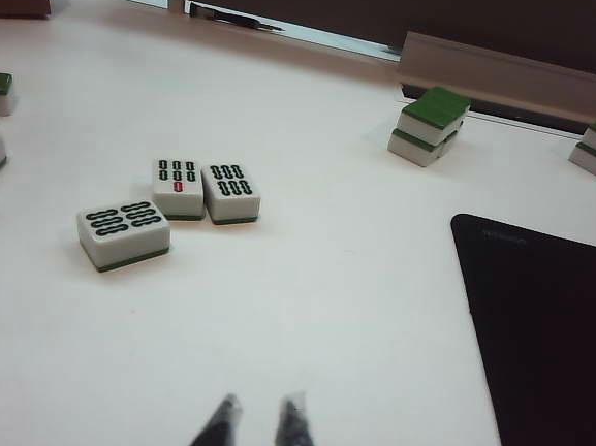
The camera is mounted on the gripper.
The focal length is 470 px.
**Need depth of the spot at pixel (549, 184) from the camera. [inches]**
about 19.2 in

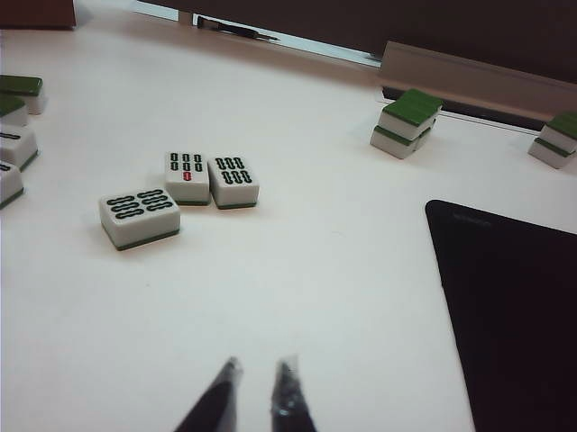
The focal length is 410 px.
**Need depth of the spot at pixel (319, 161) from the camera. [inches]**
about 16.6 in

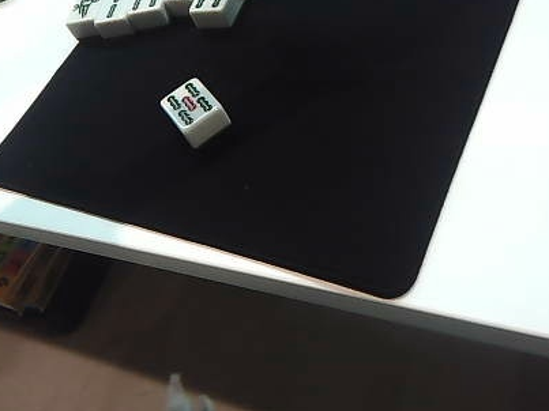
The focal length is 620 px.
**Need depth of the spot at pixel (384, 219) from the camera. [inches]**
about 13.5 in

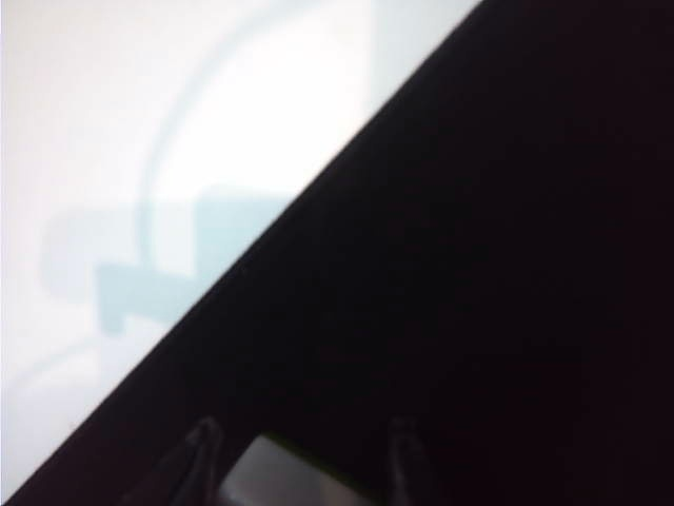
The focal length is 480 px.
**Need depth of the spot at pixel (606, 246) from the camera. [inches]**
about 3.3 in

